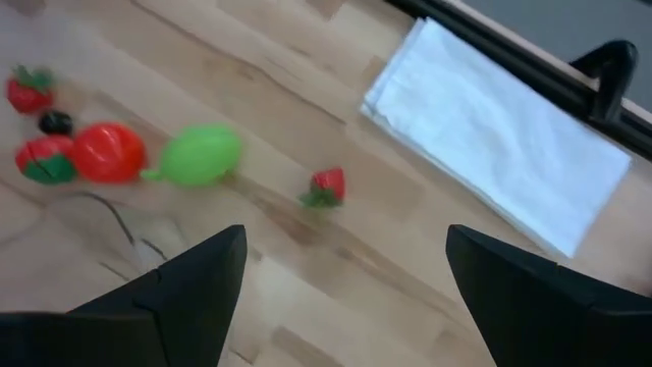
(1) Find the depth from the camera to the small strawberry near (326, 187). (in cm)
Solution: Close to 27.9 centimeters.
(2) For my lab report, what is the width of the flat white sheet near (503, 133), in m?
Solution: Just about 0.116 meters.
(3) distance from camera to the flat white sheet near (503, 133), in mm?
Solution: 312 millimeters from the camera.
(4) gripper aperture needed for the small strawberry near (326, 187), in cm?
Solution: 3.1 centimeters, roughly.
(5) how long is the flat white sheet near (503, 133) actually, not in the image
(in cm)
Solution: My estimate is 24.1 centimeters.
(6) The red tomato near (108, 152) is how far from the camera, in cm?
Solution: That's 27.2 centimeters.
